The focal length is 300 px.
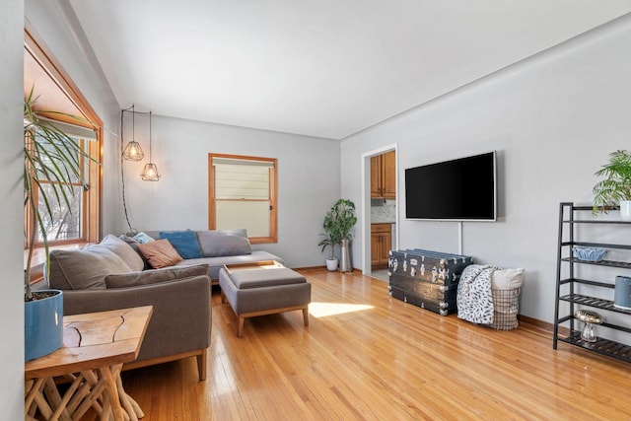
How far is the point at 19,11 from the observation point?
986 mm

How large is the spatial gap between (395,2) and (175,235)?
386 cm

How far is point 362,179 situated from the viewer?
17.6 feet

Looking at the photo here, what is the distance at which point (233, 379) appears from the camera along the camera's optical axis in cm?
198

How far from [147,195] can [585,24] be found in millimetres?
5264

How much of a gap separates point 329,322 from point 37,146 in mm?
2615

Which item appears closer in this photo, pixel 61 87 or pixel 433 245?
pixel 61 87

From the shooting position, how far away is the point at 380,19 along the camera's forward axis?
7.40ft

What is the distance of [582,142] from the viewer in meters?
2.54

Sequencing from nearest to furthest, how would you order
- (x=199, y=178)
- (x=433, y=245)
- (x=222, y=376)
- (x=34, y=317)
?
(x=34, y=317) < (x=222, y=376) < (x=433, y=245) < (x=199, y=178)

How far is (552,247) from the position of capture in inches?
108

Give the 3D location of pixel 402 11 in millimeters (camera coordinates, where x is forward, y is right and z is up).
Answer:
(2168, 635, 1449)

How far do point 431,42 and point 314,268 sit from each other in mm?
4207

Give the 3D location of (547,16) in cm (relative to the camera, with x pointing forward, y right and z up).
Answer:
(220, 171, 143)

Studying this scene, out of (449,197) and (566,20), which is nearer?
(566,20)

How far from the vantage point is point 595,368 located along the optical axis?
2.10 meters

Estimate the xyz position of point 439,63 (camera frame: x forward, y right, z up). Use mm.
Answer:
(2912, 1209, 1435)

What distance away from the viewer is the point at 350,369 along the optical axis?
6.91ft

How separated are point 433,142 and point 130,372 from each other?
397 centimetres

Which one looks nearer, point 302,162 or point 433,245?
point 433,245

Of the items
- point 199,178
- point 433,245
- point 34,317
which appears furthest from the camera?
point 199,178

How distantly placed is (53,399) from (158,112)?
13.3 ft

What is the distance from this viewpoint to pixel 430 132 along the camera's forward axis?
158 inches
